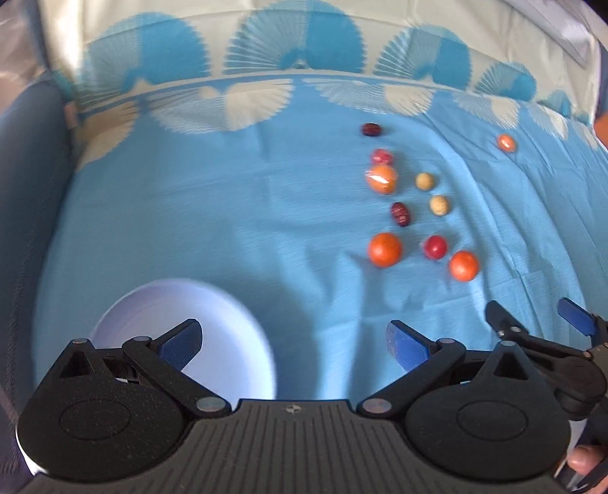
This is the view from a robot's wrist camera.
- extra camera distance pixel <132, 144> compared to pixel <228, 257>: 9 cm
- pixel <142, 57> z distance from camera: 36 cm
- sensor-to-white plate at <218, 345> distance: 25 cm
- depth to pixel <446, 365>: 8 cm
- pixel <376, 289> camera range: 29 cm
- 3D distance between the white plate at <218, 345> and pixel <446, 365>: 22 cm
